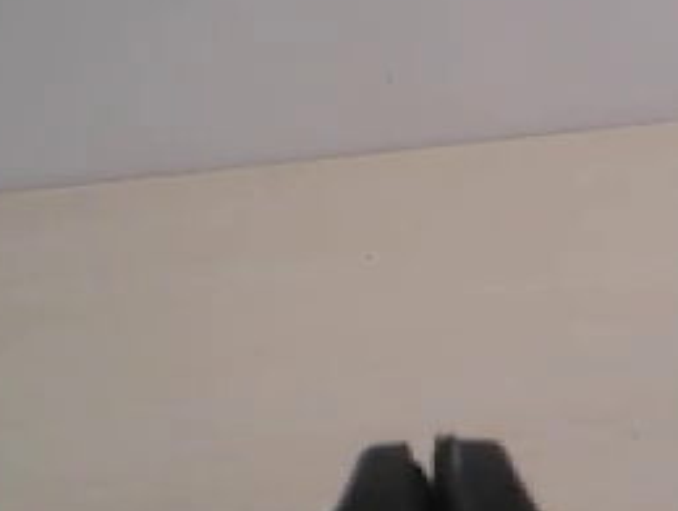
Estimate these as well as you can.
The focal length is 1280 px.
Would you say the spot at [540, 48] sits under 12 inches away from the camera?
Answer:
no
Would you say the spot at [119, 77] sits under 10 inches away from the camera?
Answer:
no
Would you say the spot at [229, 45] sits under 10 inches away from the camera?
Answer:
no
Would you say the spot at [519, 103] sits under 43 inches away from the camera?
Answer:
yes
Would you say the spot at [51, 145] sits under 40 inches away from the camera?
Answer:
yes
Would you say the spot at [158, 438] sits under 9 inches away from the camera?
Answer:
no
